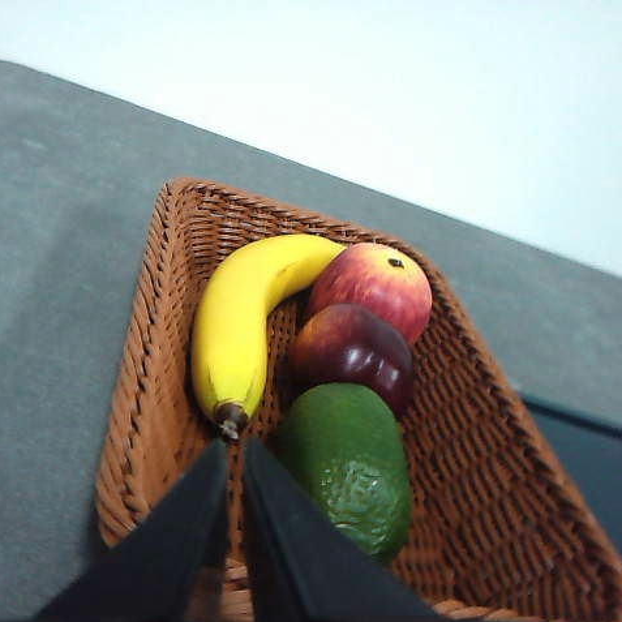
When painting this scene from back to front, would the dull dark-green rounded avocado at column 350, row 467 be painted after the red-orange apple at column 378, row 286? Return JSON.
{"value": "yes"}
Setting something down next to the red-orange apple at column 378, row 286 but not between the yellow curved banana at column 239, row 320 and the red-orange apple at column 378, row 286, which side of the red-orange apple at column 378, row 286 should it go, right or left? Return JSON.
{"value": "right"}
If the photo is flipped horizontally, on which side of the yellow curved banana at column 239, row 320 would the dark purple-maroon fruit at column 356, row 356 appear: right or left? Return JSON.
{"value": "left"}
Sideways bump of the dull dark-green rounded avocado at column 350, row 467 with the gripper: leading edge is right or left, camera view? Return JSON.
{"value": "right"}
Would the dull dark-green rounded avocado at column 350, row 467 take up less of the picture if it were relocated to the red-orange apple at column 378, row 286's position? Return JSON.
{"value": "yes"}
Which direction, right or left, would the red-orange apple at column 378, row 286 travel in this view if relocated to the gripper's other side? Return JSON.
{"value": "left"}
